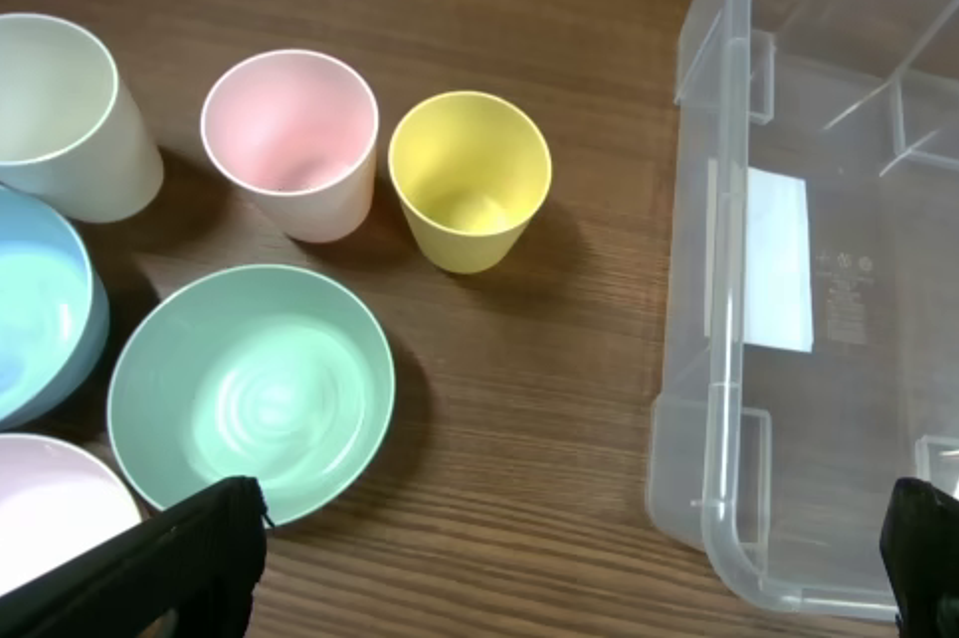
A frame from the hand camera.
Prompt: Relative to my fingertips, how far to the side is the light blue bowl near [22, 291]? No need to be exact. Reply in plain English.
Response: Centering the tool tip on the light blue bowl near [22, 291] calls for a sideways translation of 28 cm left.

Prompt: Should you shift left or right to be lined up with the container near [942, 320]? Reply in plain English.
Response: The side of the gripper that the container near [942, 320] is on is the right.

Prompt: find the forward offset of the light blue bowl near [22, 291] from the fingertips along the gripper's axis
No need to be exact. Reply in plain English.
Response: The light blue bowl near [22, 291] lies ahead of the gripper tips, along the gripper axis, by 21 cm.

Prompt: Is the pink bowl near [34, 501] left or right of the gripper, and by how much? No need to be exact. Reply in plain English.
Response: The TCP must translate sideways to align with the pink bowl near [34, 501], by 25 cm left.

Prompt: The pink bowl near [34, 501]: still ahead of the fingertips after they advance 6 cm in the direction they face?
Response: yep

